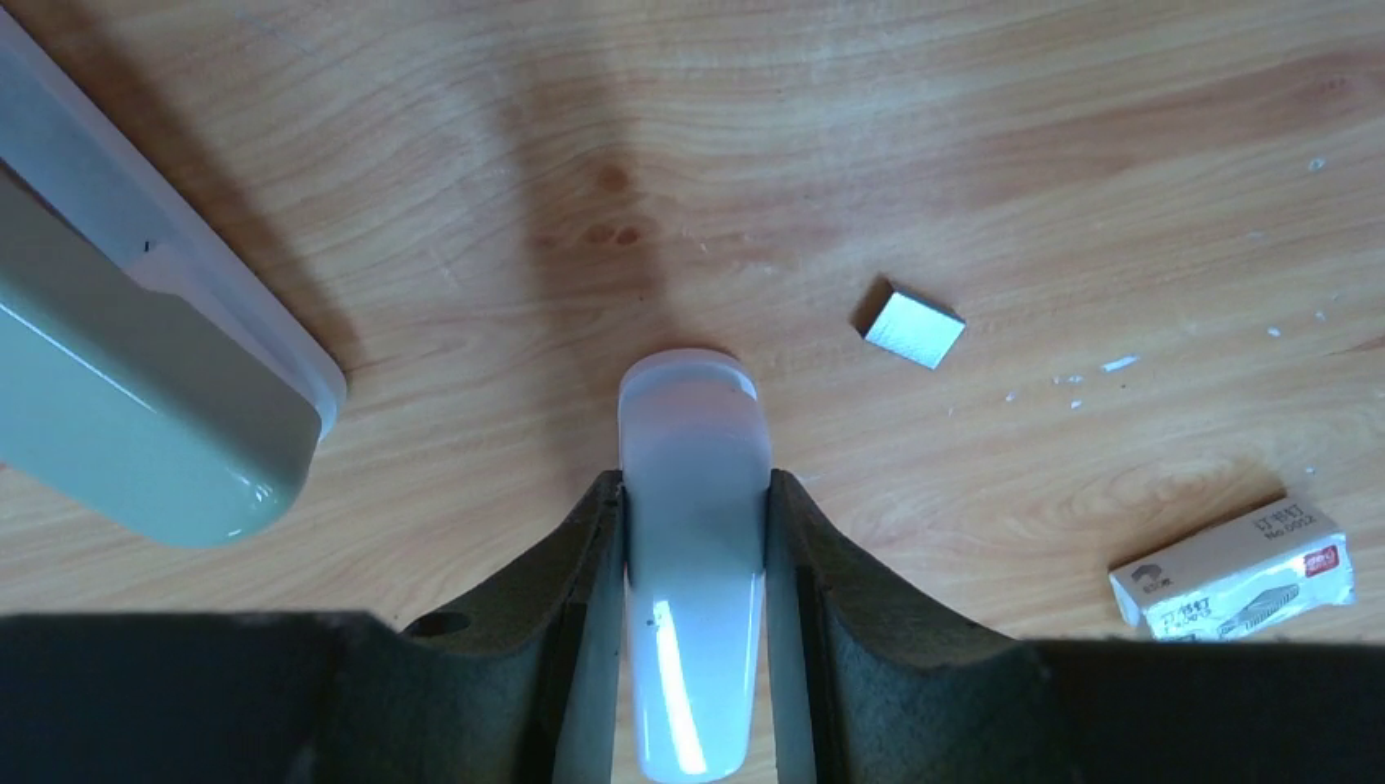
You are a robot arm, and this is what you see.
Input: Width across the small white staple block at x=915, y=330, please.
Output: 1.2 cm.
